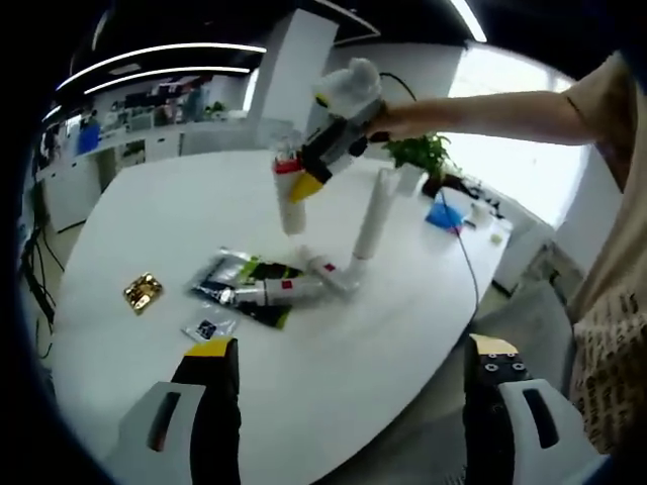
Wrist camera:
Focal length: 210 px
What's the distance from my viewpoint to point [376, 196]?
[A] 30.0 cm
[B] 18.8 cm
A
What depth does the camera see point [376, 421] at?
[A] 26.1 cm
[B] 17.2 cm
B
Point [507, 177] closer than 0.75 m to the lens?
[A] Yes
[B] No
B
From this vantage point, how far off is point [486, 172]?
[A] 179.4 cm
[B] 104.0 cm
A
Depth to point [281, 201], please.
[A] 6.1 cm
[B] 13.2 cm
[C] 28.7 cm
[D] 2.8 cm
C
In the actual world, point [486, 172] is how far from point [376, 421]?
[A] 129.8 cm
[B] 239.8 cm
B
